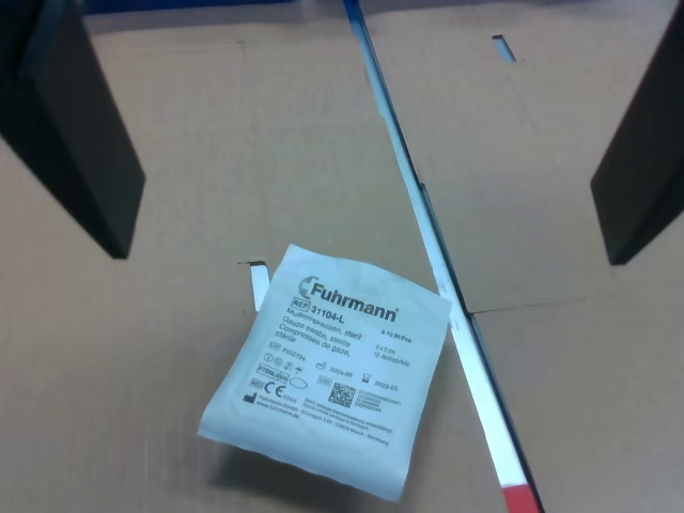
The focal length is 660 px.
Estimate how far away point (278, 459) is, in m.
0.231
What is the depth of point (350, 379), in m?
0.245
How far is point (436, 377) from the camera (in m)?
0.275
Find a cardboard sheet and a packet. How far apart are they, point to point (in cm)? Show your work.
Cardboard sheet: pixel (254, 125), depth ≈ 36.7 cm
Packet: pixel (322, 394), depth ≈ 24.0 cm
Gap across the image ≈ 13.0 cm
Depth gap = 36.7 - 24.0 = 12.7 cm
Straight-line distance = sqrt(gap across the image^2 + depth gap^2) = sqrt(13.0^2 + 12.7^2) = 18.2 cm
